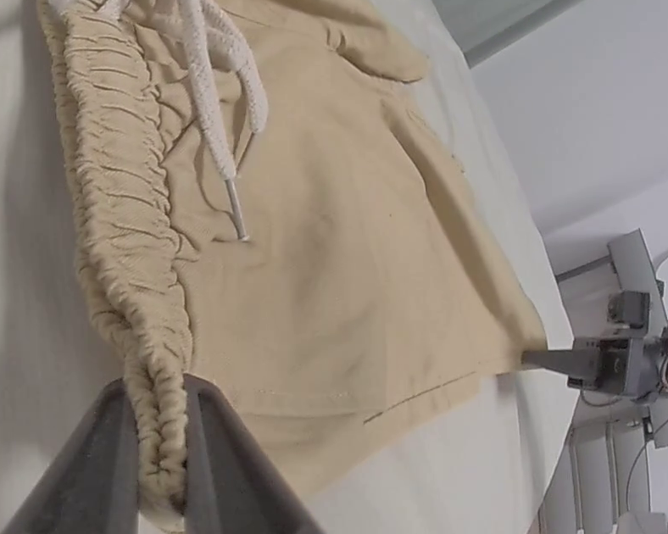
- Does the camera see the spot at pixel (512,106) from a shorter distance than the spot at pixel (127,412)?
- No
- Please report the distance between the lens and the spot at pixel (29,197). Tell me briefly.
- Looks like 10.1 cm.
- please estimate depth for the spot at pixel (147,76)
Tell me briefly.
- Roughly 11.3 cm.
- Pick the nearer of the spot at pixel (418,426) and the spot at pixel (155,54). Tell me briefly.
- the spot at pixel (155,54)
